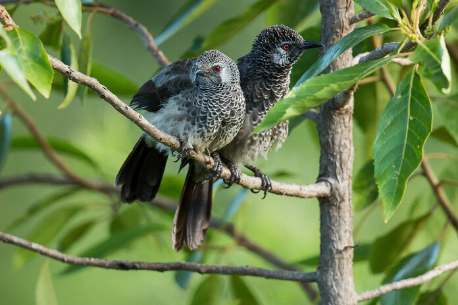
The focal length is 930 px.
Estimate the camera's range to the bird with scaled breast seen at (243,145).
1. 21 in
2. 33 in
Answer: 2
